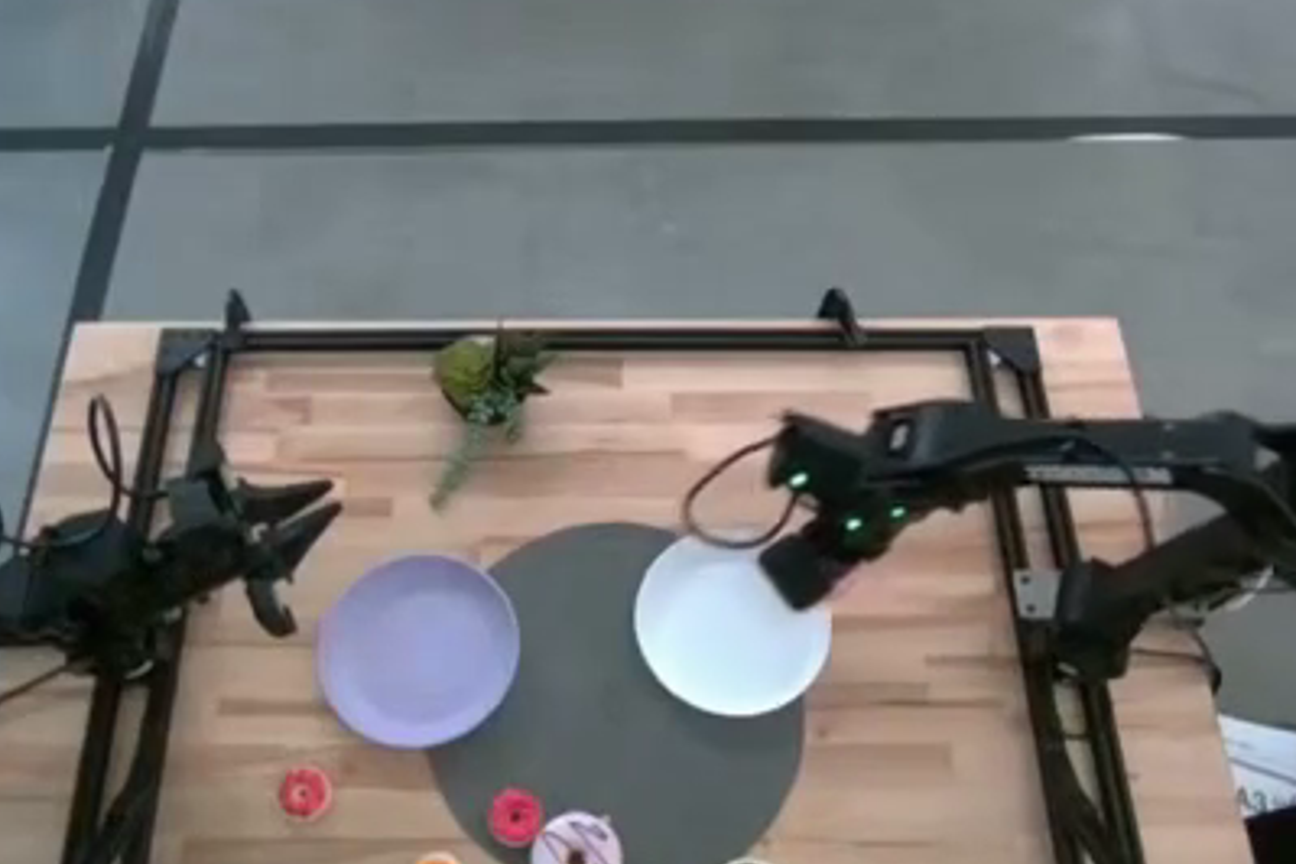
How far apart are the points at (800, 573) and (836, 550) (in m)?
0.055
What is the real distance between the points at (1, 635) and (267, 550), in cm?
27.0
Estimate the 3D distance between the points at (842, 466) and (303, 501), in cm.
46.1
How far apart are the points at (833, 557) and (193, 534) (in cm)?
54.5
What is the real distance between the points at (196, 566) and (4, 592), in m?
0.163
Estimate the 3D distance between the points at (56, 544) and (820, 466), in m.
0.594
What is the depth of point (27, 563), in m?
0.866
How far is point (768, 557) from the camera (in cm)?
90.7
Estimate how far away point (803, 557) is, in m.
0.905
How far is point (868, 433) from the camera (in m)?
0.820
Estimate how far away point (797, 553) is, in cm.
90.5
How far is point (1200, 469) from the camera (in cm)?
66.8
